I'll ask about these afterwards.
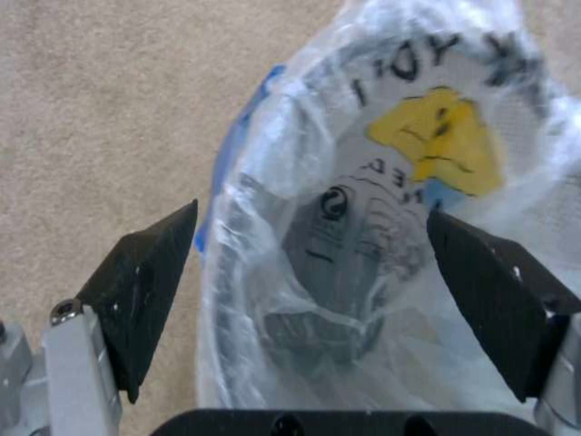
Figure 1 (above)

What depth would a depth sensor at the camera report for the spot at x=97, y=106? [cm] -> The spot at x=97, y=106 sits about 40.0 cm away.
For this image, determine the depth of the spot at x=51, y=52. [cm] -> The depth is 40.0 cm.
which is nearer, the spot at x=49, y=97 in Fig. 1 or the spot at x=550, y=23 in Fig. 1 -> The spot at x=49, y=97 in Fig. 1, by the look of it.
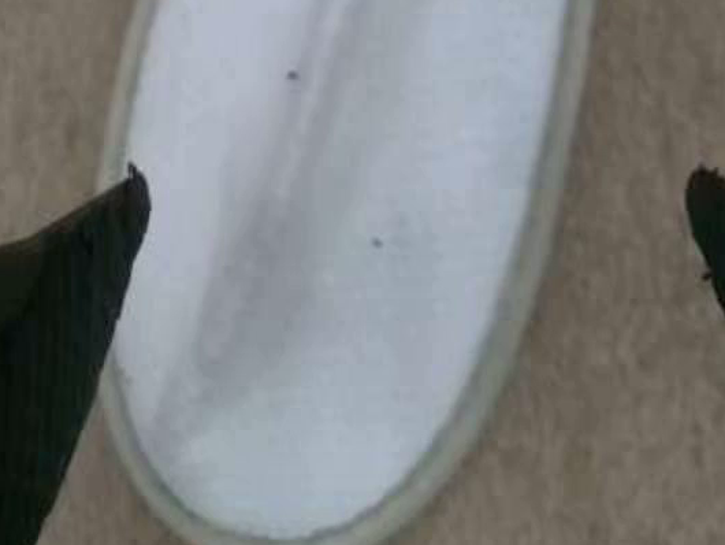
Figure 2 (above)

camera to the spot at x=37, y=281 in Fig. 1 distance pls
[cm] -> The depth is 35.7 cm.
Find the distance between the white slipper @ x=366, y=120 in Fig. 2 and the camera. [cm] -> It's about 16.1 cm away.
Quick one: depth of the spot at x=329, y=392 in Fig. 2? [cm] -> Depth: 17.5 cm.
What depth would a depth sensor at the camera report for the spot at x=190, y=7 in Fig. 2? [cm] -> Maybe 16.6 cm.
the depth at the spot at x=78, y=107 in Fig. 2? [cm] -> Estimated at 18.1 cm.
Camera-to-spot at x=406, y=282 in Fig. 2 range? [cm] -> Somewhere near 16.7 cm.
